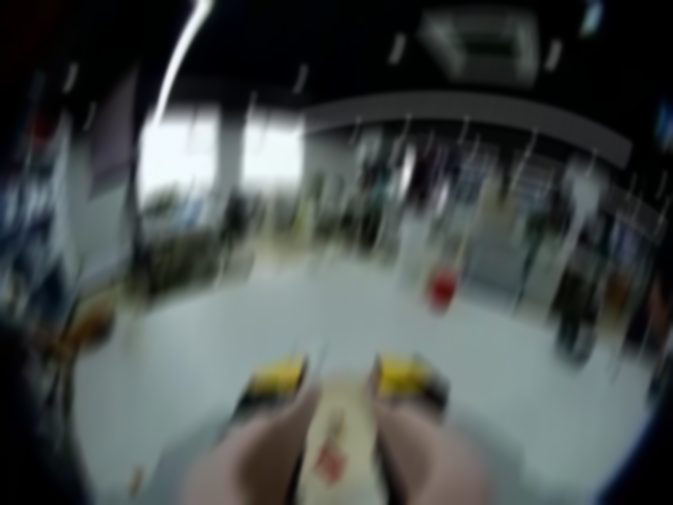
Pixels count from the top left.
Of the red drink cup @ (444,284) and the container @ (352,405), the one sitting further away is the red drink cup.
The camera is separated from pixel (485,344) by 46 centimetres.
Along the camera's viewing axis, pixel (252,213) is 464 centimetres out.
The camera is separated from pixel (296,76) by 277 centimetres.
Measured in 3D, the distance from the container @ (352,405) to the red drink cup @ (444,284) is 46 centimetres.
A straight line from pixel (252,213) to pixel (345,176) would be 320 centimetres long.
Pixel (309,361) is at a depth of 42 centimetres.
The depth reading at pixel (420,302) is 67 centimetres.
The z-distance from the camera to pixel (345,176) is 650 centimetres.
